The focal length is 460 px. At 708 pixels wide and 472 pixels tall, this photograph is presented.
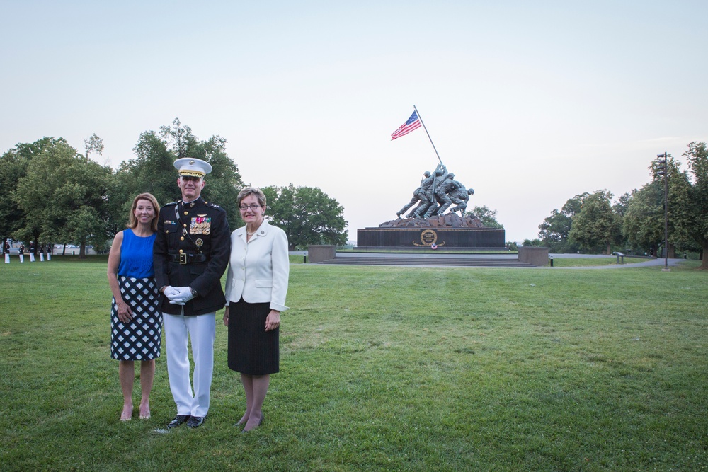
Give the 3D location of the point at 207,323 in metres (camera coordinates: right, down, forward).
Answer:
(-1.29, 0.77, 4.07)

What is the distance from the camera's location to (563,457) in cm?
340

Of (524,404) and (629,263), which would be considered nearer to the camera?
(524,404)

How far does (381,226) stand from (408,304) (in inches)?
1082

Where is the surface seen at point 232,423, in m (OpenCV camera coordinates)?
(-1.06, 1.64, 4.03)

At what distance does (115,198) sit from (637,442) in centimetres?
4132

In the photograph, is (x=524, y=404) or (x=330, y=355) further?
(x=330, y=355)

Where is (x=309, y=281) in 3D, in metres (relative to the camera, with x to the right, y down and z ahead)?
(-1.48, 1.49, 15.23)

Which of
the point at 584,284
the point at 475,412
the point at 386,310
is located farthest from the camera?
the point at 584,284

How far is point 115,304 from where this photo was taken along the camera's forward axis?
4.17 metres

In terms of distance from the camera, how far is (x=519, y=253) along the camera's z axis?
26.3 m

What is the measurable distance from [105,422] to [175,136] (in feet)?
127

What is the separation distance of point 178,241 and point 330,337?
3773mm

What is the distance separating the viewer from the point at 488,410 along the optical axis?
14.1ft

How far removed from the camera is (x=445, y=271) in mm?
18578

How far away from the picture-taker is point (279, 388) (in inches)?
193

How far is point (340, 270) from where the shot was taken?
19.8 m

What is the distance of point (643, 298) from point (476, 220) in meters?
26.8

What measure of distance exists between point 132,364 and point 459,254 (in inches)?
1100

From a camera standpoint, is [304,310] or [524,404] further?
[304,310]

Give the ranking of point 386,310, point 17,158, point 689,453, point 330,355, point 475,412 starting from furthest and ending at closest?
point 17,158
point 386,310
point 330,355
point 475,412
point 689,453

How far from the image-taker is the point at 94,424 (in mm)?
3953

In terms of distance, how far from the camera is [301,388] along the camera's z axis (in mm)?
4898
